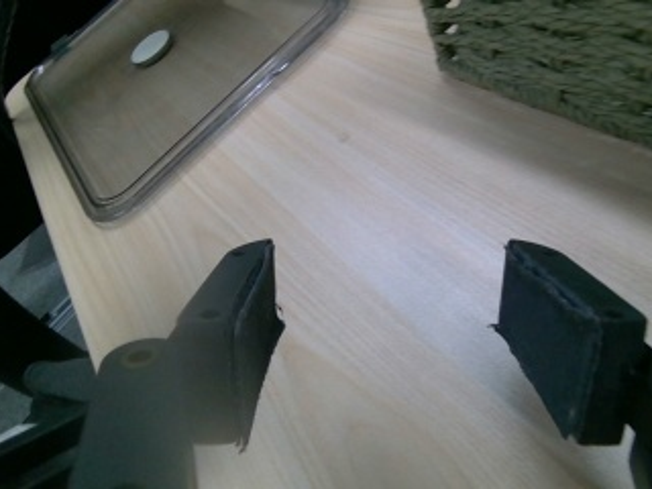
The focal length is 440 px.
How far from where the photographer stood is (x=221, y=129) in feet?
0.832

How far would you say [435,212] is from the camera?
0.530 feet

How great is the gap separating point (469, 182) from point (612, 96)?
5.2 centimetres

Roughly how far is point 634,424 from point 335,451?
89 mm

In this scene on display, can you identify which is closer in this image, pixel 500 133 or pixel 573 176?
pixel 573 176

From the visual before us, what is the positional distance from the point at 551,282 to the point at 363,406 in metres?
0.080

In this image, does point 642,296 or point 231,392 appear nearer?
point 231,392

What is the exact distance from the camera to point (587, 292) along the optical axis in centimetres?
7.2

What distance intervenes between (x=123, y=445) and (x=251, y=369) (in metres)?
0.029

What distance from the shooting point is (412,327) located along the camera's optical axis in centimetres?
14.3

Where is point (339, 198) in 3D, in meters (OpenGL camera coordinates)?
(0.006, 0.019, -0.186)

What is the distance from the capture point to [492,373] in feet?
0.410

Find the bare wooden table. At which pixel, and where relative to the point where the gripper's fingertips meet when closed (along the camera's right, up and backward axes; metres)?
[398,184], offset (0.014, 0.030, -0.064)

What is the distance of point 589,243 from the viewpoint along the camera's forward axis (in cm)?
13.1

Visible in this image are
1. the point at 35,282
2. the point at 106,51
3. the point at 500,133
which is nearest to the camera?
the point at 500,133

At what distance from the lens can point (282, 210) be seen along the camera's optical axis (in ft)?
0.650

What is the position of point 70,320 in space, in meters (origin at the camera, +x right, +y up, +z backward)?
(-0.710, -0.213, -1.264)

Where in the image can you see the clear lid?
(164, 100)

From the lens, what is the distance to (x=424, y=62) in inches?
8.15
